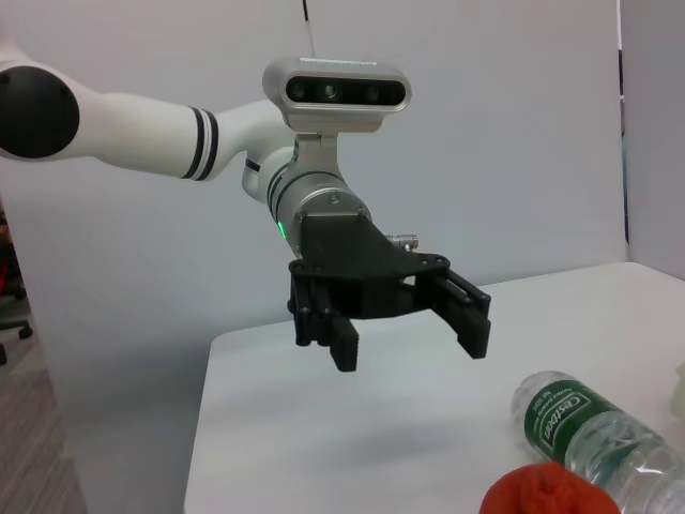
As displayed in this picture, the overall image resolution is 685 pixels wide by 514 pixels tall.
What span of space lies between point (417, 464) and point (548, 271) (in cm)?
51.8

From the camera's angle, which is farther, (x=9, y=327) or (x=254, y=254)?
(x=9, y=327)

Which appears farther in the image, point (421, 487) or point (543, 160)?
point (543, 160)

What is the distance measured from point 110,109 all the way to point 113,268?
1.353 feet

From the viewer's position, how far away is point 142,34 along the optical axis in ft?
2.66

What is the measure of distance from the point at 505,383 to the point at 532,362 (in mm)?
58

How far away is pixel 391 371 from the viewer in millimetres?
686

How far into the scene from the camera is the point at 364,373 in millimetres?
689

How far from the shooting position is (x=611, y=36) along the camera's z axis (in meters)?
0.87

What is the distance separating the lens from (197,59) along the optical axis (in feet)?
2.71

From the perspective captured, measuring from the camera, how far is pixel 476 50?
0.85m

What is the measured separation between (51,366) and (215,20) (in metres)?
0.51

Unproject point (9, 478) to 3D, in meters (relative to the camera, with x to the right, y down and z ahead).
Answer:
(-1.012, 0.654, 1.944)

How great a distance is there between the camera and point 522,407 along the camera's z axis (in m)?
0.49

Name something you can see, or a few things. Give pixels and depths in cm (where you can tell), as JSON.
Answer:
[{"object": "bottle", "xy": [594, 428], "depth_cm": 42.5}, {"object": "orange", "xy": [546, 495]}]

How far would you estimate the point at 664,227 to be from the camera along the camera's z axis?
850mm

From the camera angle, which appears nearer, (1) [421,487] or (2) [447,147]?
(1) [421,487]

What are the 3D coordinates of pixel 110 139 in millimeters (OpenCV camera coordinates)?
(-181, -90, 495)
